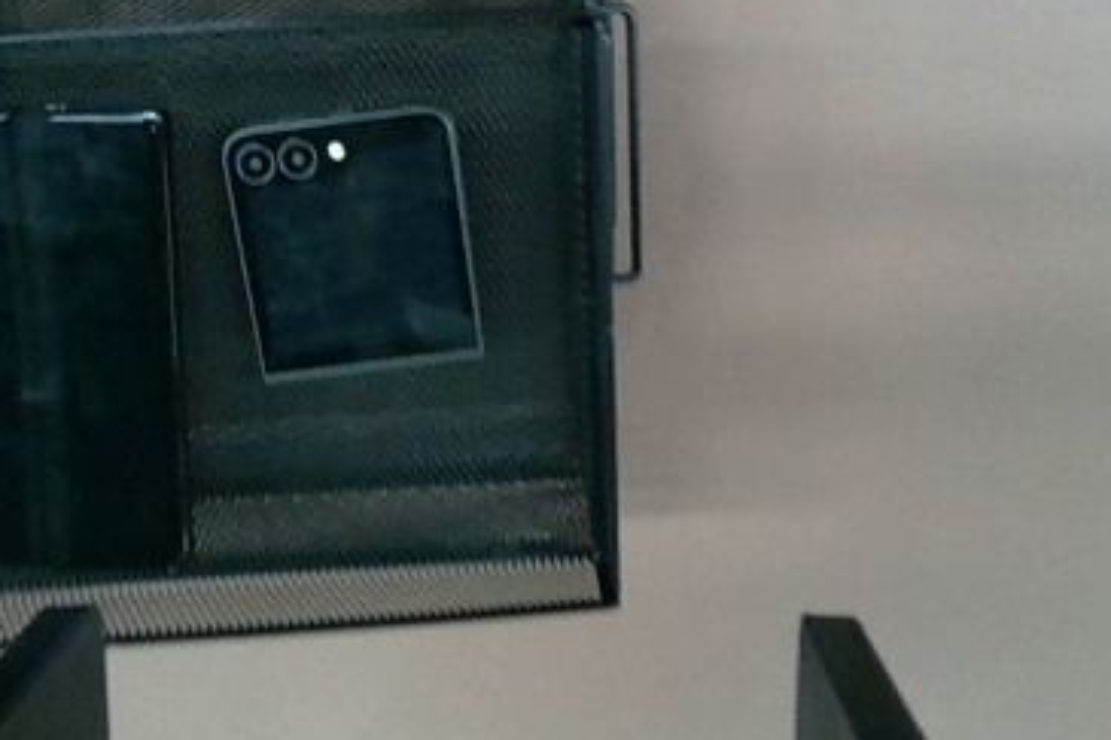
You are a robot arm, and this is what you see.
If the folded phone were knocked straight sideways toward the closer of the photo's left and right edges, which edge would it head for, left or right? -> Left
For someone facing the lens head-on, which arm, right or left, could reach the folded phone without crossing their body? -> Right
